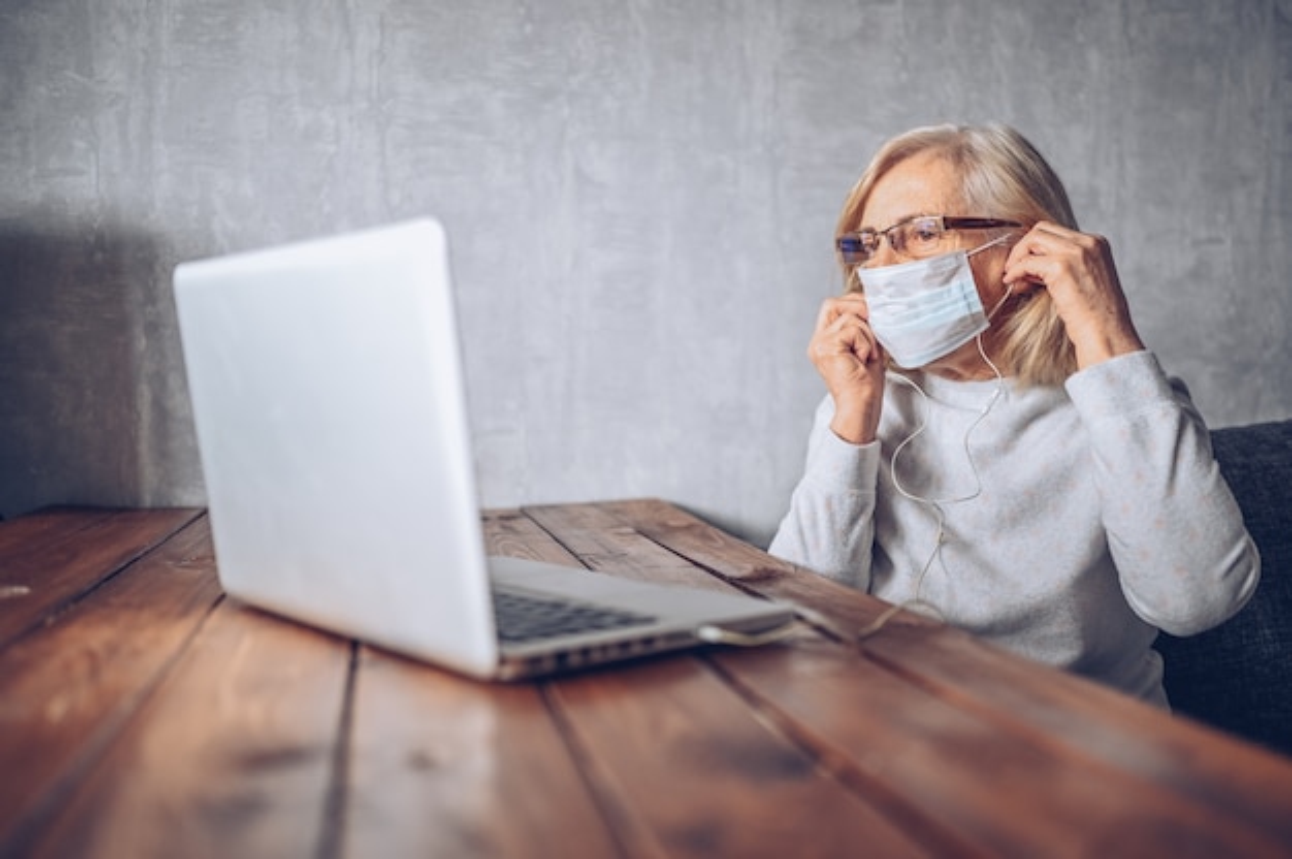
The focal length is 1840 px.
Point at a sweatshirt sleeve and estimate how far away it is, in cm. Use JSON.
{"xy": [1165, 498], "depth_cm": 136.3}
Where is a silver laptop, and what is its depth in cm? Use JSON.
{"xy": [386, 467], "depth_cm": 99.4}
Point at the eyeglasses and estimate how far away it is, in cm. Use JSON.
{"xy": [911, 236], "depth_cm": 155.9}
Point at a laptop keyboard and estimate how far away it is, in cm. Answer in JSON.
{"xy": [554, 618], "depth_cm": 108.8}
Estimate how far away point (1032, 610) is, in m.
1.485
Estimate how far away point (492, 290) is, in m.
1.963
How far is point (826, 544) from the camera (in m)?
1.513
